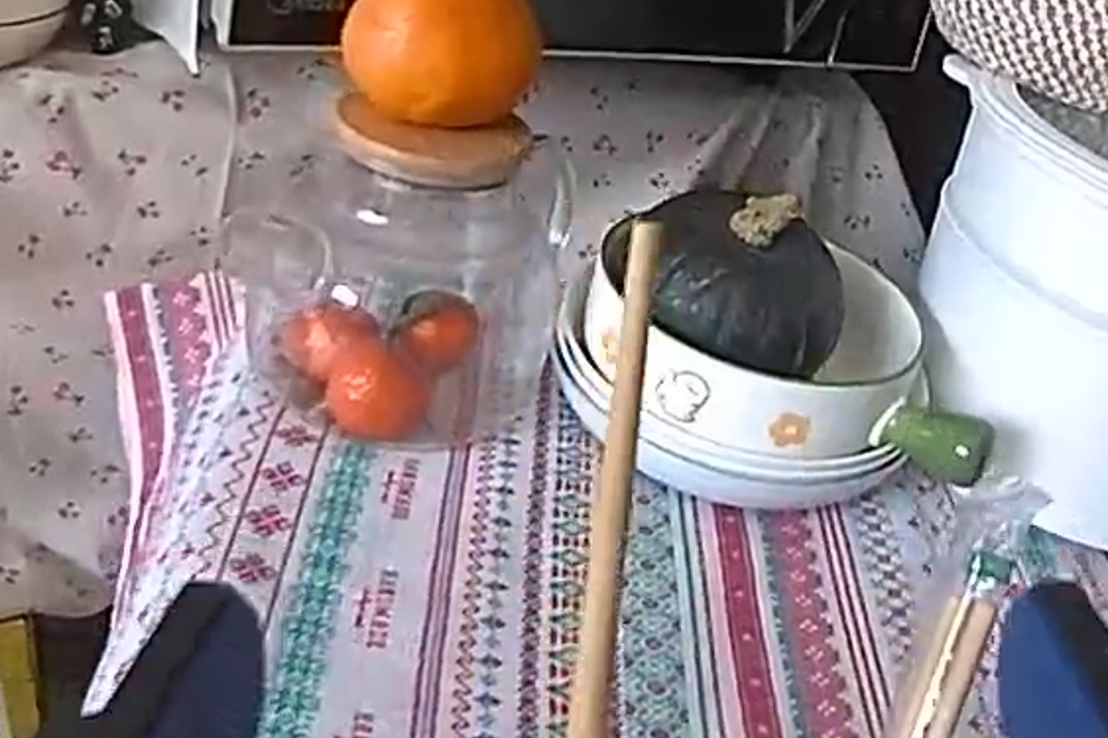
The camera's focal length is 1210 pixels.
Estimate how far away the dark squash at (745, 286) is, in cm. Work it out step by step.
True span: about 7.5 cm
Edges: (745, 191), (745, 367)
Span in pixels = 367 - 191 = 176 px
Distance from the camera = focal length * true span / span in pixels = 1210 * 7.5 / 176 = 51.6 cm
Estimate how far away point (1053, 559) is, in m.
0.524
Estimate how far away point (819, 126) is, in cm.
79.7
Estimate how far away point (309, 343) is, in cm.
48.9
